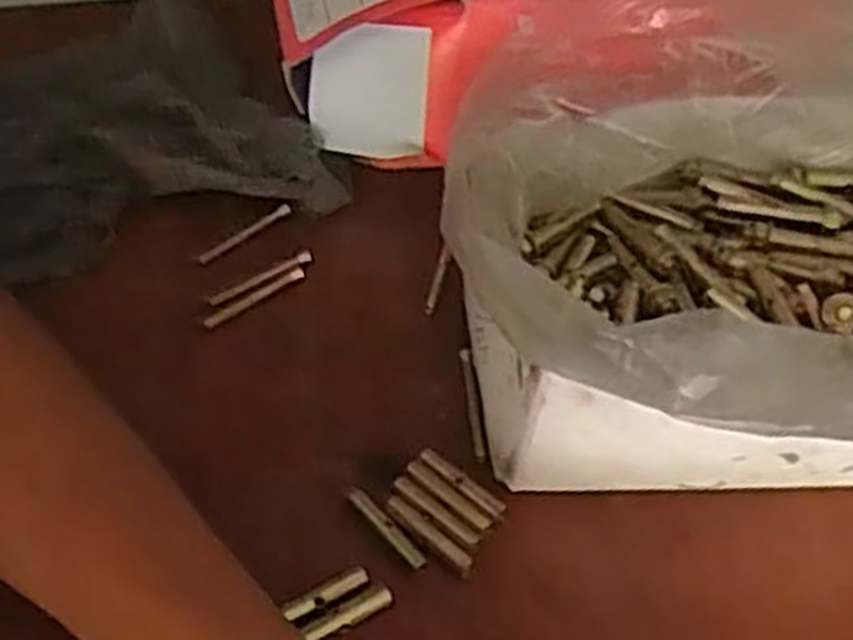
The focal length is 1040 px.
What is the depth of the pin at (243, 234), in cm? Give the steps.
Endpoints: (197, 263), (291, 206)
True size ≈ 4.7 cm
Size in pixels = √((291 - 197)² + (263 - 206)²) = 110 px
Distance = focal length × true size / size in pixels = 1040 × 4.7 / 110 = 44.4 cm
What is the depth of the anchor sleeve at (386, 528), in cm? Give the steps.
Endpoints: (349, 489), (423, 567)
True size ≈ 3.7 cm
Size in pixels = √((423 - 349)² + (567 - 489)²) = 108 px
Distance = focal length × true size / size in pixels = 1040 × 3.7 / 108 = 35.6 cm
